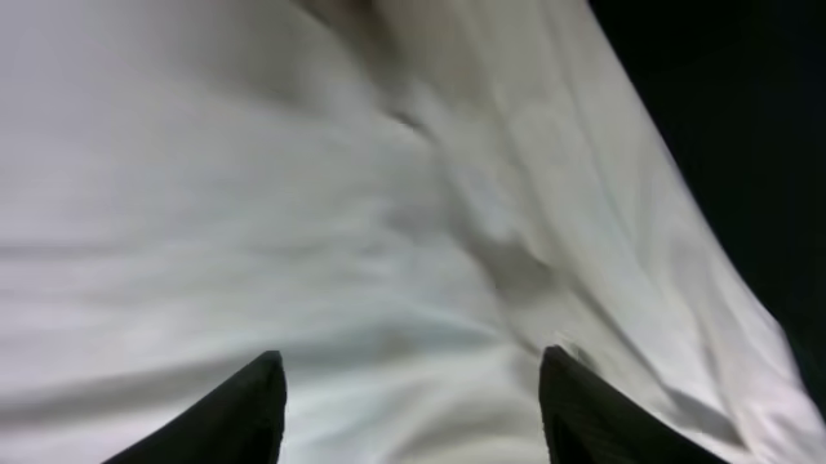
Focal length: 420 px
[INFO] fingertip approach distance the white cloth at <241, 219> (m): 0.09
[INFO] the white cloth at <241, 219> L/R of the jaws: left
